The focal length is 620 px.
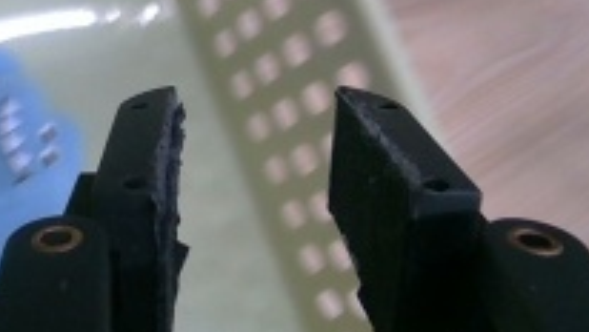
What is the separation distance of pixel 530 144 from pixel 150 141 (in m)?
0.27

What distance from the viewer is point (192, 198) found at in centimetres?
20.9

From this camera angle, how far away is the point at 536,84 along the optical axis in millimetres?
324

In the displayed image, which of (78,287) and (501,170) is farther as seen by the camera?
(501,170)

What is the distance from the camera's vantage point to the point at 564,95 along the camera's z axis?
0.33 metres

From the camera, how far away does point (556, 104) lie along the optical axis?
32.8cm

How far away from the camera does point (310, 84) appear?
181mm

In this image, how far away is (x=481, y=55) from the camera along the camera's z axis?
1.007 ft

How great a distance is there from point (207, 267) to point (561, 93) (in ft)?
0.71

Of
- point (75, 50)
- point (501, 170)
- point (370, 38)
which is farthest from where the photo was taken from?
point (501, 170)

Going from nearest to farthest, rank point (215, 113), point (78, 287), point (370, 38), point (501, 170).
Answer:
point (78, 287) < point (370, 38) < point (215, 113) < point (501, 170)

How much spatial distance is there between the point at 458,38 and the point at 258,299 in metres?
0.16

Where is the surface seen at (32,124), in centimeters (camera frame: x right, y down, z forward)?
(-7.4, -1.1, 16.7)

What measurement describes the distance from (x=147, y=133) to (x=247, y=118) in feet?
0.42

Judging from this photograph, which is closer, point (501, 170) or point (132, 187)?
point (132, 187)

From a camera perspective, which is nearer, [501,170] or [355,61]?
[355,61]

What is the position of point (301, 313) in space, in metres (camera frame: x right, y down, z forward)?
(0.001, 0.049, 0.217)

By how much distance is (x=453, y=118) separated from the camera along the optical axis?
0.29 meters

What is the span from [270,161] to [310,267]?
36 millimetres

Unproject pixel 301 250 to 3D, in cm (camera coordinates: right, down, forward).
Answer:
(0.1, 2.7, 20.7)

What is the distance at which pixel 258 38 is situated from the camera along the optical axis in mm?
191

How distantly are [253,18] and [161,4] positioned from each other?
0.151 feet

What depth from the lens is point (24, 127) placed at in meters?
0.17
